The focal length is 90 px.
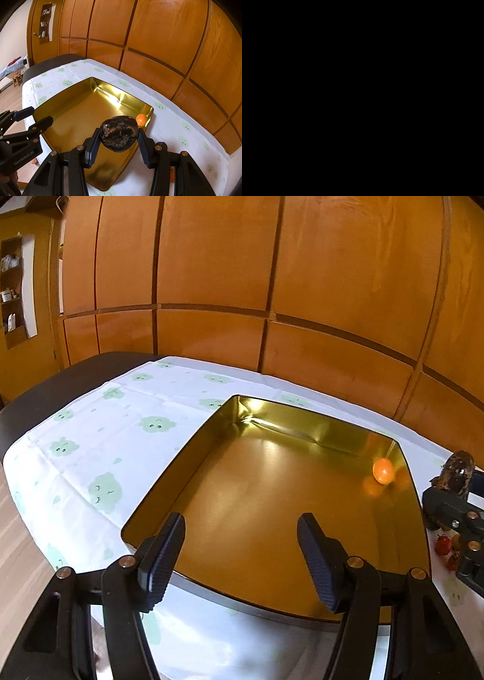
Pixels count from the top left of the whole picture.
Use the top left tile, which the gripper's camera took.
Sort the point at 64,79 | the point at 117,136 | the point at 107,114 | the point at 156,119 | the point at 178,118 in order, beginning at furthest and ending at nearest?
the point at 64,79
the point at 178,118
the point at 156,119
the point at 107,114
the point at 117,136

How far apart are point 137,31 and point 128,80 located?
292mm

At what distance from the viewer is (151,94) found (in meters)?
0.442

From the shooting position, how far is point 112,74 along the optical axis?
1.671ft

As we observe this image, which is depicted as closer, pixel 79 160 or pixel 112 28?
pixel 79 160

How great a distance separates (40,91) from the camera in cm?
31.1

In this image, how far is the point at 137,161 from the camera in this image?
21.1 cm

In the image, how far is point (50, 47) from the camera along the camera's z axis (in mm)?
1569

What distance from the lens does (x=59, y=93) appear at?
258 millimetres

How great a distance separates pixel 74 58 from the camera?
2.092ft

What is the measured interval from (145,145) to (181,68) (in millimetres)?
438

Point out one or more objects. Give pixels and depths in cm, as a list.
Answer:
- gold tray (63, 96): 28.1 cm

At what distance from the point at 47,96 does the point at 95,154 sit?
36.6 cm

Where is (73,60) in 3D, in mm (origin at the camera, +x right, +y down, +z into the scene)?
(-359, -351, 602)

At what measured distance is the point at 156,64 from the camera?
1.378 feet

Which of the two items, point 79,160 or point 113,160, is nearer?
point 79,160

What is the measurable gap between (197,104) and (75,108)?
1.848ft

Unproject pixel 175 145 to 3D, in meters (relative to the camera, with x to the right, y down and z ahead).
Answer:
(0.202, 0.146, 0.265)
